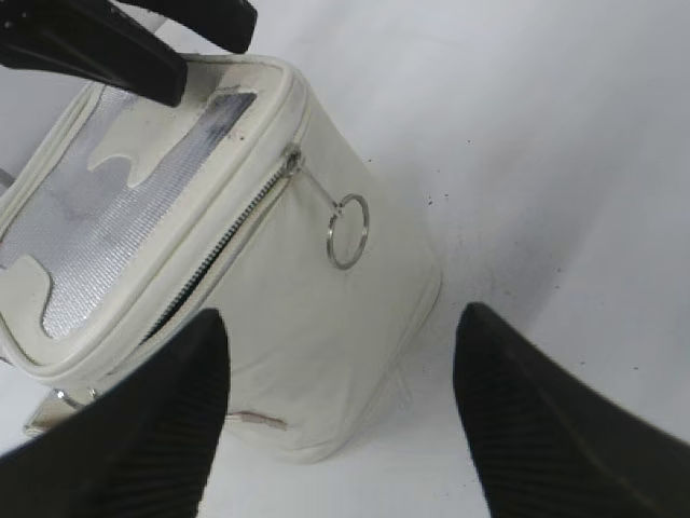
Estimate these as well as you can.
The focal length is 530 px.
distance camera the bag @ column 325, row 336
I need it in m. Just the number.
0.245
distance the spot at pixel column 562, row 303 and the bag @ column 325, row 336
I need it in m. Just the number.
0.124
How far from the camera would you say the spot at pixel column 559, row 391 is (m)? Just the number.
0.082
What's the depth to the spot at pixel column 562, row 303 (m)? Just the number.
0.272
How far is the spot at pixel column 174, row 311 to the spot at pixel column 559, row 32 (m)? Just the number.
0.320
